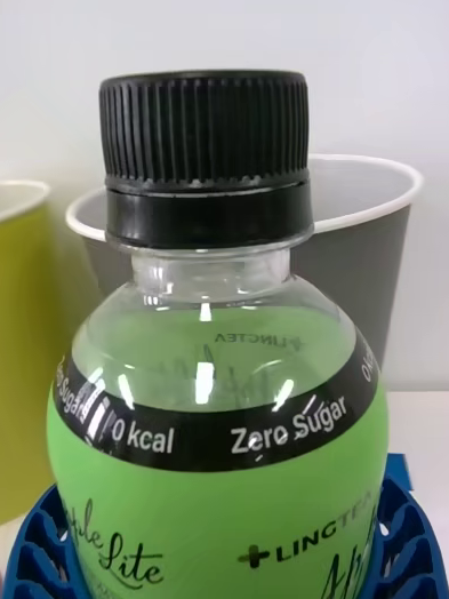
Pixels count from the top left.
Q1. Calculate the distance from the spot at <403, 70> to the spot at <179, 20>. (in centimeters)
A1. 15.6 cm

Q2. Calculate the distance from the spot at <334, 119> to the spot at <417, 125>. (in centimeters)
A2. 6.0 cm

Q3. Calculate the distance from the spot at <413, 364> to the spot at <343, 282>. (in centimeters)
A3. 26.0 cm

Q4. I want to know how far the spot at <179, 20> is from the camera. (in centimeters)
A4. 30.5 cm

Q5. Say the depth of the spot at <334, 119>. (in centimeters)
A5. 32.6 cm

